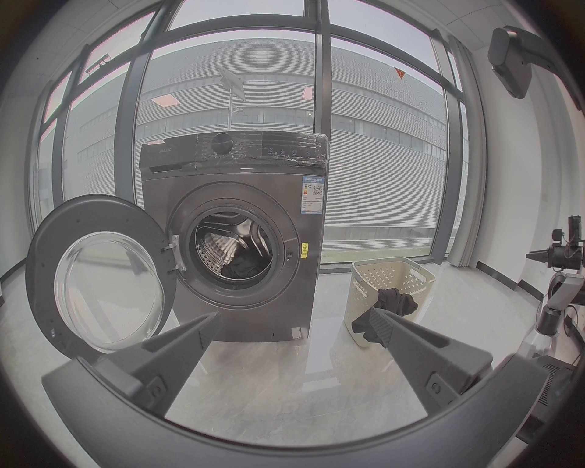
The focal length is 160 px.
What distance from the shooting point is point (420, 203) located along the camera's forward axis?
1239 mm

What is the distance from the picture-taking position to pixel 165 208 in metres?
0.414

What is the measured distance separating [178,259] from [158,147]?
0.371 m

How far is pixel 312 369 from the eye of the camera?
1.725 feet

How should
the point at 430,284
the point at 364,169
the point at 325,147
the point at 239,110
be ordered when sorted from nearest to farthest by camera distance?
the point at 325,147, the point at 430,284, the point at 239,110, the point at 364,169

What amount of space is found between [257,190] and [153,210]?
0.355 metres

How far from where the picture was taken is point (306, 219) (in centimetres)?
48.2

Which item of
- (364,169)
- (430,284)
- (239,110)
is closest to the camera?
(430,284)

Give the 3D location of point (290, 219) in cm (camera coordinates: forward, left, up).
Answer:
(47.8, 0.6, 4.4)

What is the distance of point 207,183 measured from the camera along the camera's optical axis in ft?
1.351

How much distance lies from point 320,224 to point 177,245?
1.568 ft

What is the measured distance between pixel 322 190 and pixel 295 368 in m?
0.694

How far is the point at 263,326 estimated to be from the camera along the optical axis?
0.601 meters

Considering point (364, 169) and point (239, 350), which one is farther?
point (364, 169)

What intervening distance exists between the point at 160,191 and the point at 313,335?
87.2 centimetres

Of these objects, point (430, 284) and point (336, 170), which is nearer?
point (430, 284)

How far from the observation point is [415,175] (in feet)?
3.740

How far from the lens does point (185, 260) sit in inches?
18.98

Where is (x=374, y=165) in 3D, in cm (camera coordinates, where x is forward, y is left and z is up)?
(106.6, -62.3, 52.0)

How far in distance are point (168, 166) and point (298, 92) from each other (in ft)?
3.312

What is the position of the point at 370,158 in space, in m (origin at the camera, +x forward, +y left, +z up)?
(1.046, -0.584, 0.565)

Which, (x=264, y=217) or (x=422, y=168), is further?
(x=422, y=168)

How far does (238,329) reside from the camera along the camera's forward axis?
0.593 metres
